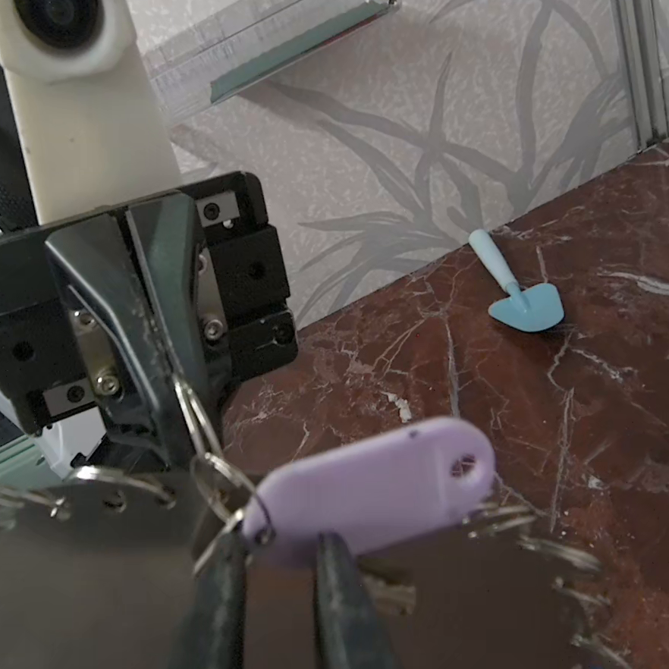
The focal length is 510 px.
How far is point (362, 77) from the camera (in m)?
0.699
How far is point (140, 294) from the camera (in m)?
0.126
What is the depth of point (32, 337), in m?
0.163
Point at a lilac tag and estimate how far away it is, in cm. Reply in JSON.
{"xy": [400, 484], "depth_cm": 9.3}
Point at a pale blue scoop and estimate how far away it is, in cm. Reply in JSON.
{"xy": [532, 310], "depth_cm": 55.6}
